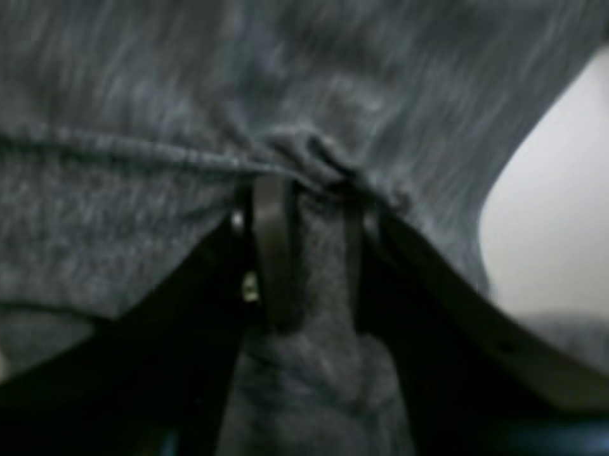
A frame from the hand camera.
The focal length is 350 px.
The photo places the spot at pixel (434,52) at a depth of 4.5 inches.
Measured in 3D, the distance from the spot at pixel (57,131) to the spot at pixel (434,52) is 4.6 inches.
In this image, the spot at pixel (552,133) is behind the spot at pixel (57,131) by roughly 1.9 inches.
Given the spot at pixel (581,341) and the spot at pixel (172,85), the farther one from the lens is the spot at pixel (581,341).
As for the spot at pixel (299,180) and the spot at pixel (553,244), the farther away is the spot at pixel (553,244).
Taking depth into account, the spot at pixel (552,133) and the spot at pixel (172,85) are 5.9 inches apart.
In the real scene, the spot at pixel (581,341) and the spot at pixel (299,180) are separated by 6.6 inches, point to point.
